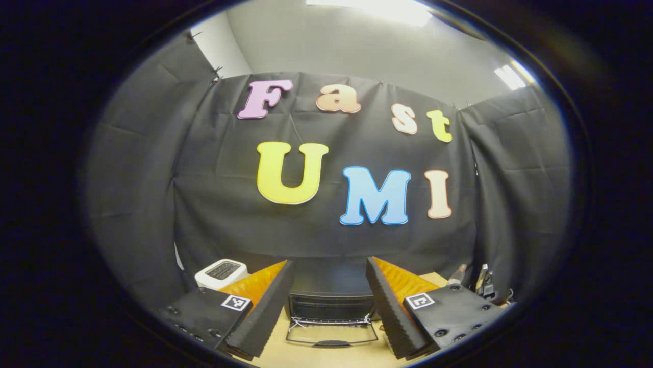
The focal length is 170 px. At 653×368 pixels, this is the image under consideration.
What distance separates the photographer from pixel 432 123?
850 mm

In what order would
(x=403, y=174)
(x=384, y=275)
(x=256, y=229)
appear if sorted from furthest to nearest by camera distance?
(x=403, y=174), (x=256, y=229), (x=384, y=275)

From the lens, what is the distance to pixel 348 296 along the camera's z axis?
36.2 cm

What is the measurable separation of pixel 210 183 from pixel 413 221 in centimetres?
109.4

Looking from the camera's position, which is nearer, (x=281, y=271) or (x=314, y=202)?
(x=281, y=271)

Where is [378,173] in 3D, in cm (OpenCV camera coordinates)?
(26.2, -8.3, 79.4)

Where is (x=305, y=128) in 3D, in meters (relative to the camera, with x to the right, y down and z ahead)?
(-0.109, -0.346, 0.782)

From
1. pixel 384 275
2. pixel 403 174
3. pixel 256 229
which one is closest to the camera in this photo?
pixel 384 275

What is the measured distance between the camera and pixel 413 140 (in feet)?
2.724

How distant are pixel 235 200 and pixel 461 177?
4.371ft

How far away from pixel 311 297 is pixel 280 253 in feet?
1.285

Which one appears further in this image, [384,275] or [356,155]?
[356,155]

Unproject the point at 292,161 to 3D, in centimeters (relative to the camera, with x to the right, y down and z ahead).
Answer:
(-16.8, -14.0, 76.1)

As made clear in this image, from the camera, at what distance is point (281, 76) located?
791mm

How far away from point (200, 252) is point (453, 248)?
150.5 centimetres

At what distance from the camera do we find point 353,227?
75.9 cm

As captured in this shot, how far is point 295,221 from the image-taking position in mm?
732

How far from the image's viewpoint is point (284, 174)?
29.61 inches

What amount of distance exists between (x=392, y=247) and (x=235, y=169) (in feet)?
2.994

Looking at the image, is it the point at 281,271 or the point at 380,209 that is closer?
the point at 281,271

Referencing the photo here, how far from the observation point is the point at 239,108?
2.439 feet

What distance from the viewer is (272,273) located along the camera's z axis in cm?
11.5

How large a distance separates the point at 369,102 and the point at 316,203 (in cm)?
72.8
